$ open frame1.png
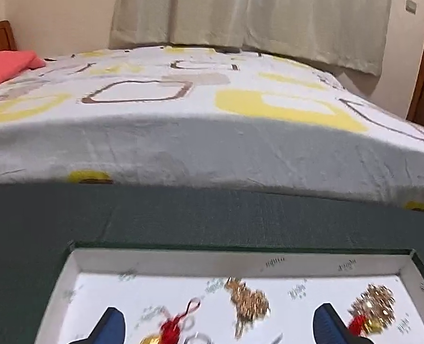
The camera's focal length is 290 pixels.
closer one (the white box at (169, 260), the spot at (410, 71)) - The white box at (169, 260)
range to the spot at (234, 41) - 1.59 meters
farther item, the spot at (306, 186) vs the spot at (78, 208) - The spot at (306, 186)
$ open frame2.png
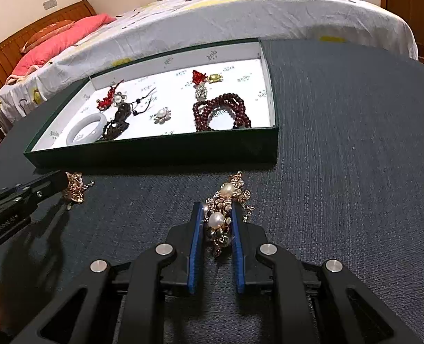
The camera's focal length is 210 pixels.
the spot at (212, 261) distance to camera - 0.13 meters
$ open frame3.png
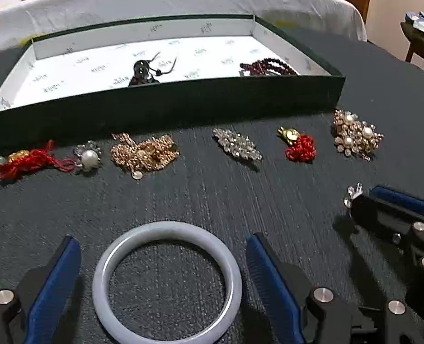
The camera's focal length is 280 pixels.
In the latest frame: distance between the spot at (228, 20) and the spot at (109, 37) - 0.17 meters
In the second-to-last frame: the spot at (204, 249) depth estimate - 0.13 meters
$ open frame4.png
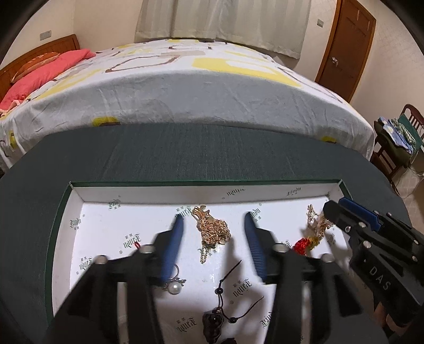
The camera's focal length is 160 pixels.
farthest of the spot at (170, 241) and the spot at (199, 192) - The spot at (199, 192)
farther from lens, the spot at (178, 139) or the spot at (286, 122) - The spot at (286, 122)
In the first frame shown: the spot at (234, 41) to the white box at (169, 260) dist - 1.61 meters
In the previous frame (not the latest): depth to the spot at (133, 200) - 0.16 meters
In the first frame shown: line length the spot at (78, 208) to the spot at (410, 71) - 2.20 meters
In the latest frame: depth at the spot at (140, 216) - 0.15 meters
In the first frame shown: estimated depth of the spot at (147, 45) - 1.66 meters
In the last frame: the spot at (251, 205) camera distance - 0.17 meters
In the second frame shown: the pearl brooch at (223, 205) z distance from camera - 0.12 meters
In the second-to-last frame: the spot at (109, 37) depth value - 0.33 meters
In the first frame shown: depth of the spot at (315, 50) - 1.57 meters
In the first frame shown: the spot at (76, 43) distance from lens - 1.67 meters
